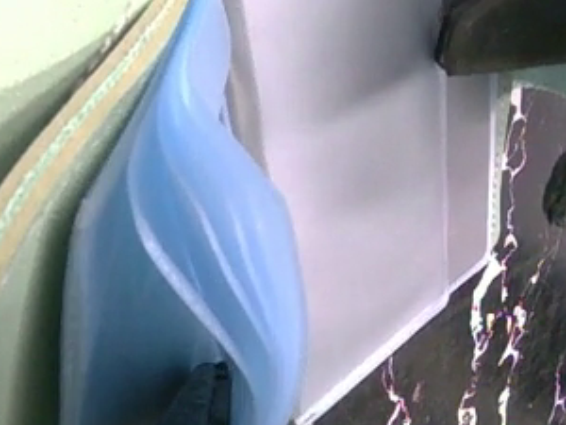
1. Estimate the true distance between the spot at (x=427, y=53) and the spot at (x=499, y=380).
0.133m
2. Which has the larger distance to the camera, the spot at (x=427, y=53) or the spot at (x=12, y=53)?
the spot at (x=427, y=53)
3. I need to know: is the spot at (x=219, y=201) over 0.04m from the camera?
yes
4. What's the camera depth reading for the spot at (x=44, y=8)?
0.074m
